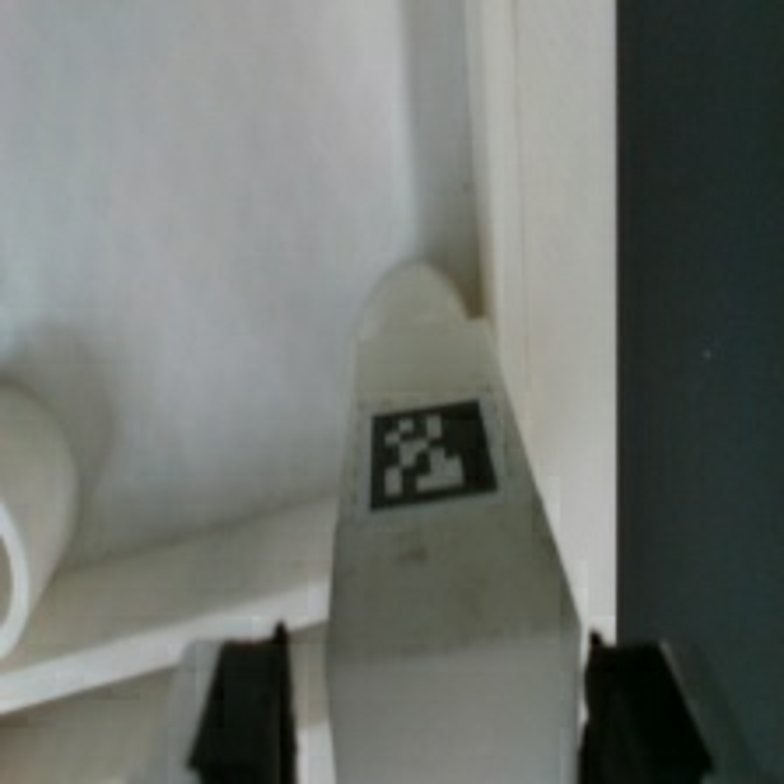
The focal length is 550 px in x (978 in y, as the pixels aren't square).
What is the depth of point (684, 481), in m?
0.174
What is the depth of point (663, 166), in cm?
15.3
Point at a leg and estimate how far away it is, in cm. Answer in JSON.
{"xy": [428, 456], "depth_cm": 9.4}
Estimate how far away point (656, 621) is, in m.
0.185
